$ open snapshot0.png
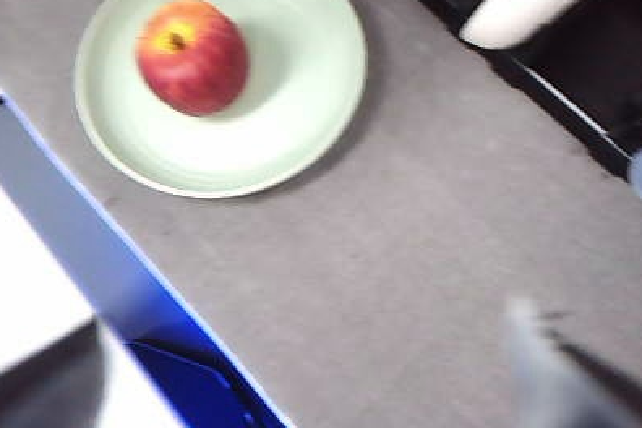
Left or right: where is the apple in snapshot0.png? Left.
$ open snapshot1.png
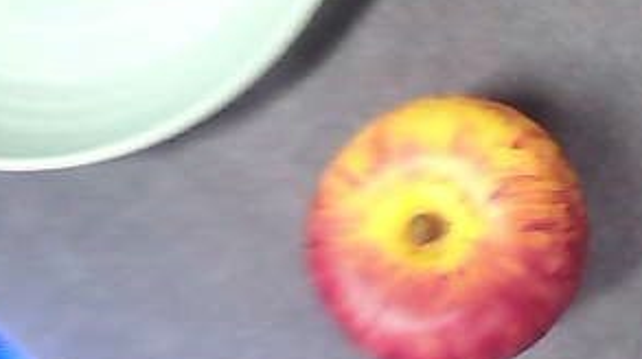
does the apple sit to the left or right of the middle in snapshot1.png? Right.
